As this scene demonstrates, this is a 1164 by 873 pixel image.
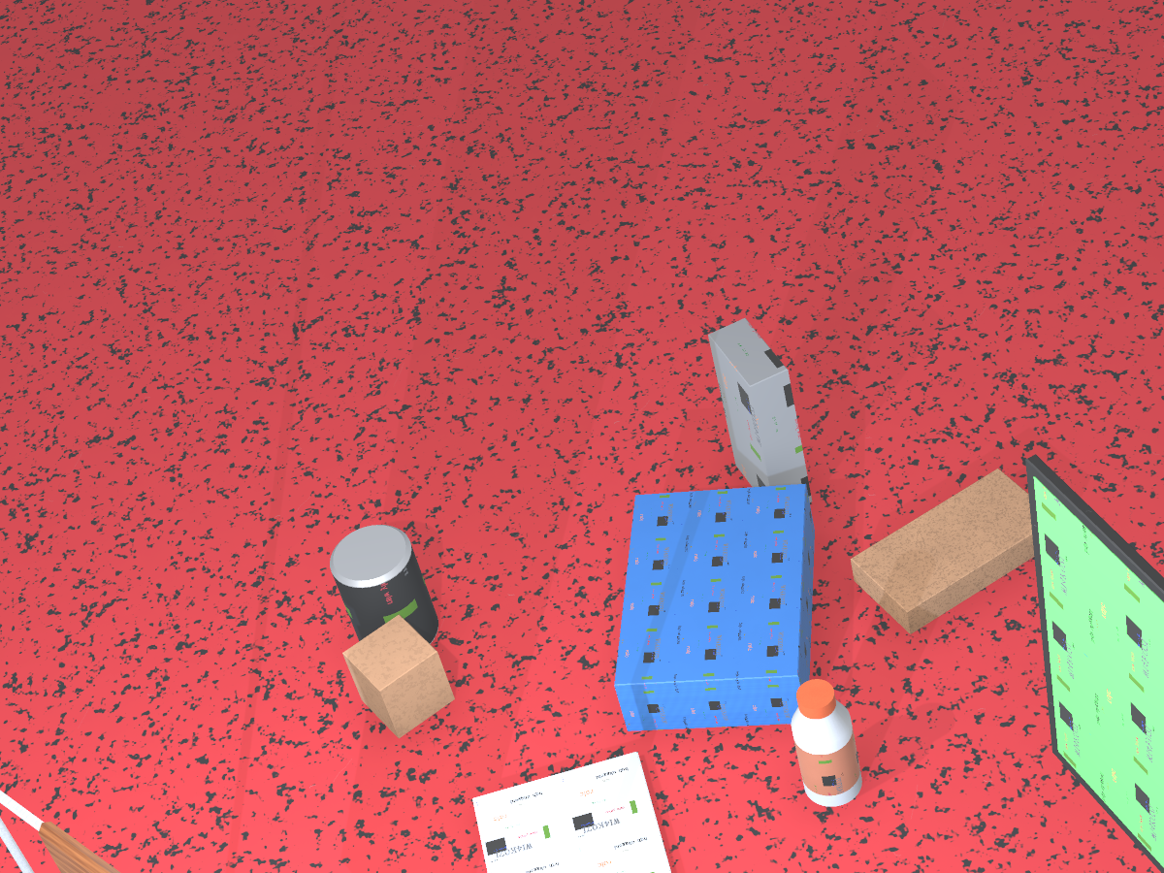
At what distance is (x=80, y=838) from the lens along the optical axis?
6.667ft

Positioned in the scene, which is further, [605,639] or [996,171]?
[996,171]

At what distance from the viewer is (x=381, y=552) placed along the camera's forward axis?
205.2 centimetres

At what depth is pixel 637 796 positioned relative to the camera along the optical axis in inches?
76.02

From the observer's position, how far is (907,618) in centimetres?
199.8

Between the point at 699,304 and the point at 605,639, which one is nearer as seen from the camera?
the point at 605,639

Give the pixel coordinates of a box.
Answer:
(716,608)

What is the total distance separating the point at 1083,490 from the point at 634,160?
27.79 inches

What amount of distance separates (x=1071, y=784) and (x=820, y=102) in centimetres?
96.3

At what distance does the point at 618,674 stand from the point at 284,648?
355 mm

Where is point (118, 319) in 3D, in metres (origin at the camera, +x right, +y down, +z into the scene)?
(-0.503, -0.127, 2.542)

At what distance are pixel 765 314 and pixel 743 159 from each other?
0.26 metres

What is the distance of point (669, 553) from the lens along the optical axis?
2048 millimetres

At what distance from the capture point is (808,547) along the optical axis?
2060mm

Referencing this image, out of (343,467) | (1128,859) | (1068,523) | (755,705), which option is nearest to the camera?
(1068,523)

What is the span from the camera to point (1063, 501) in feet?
4.90

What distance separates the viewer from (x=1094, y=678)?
158.3cm

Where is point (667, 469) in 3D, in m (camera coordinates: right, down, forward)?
(0.081, 0.032, 2.213)
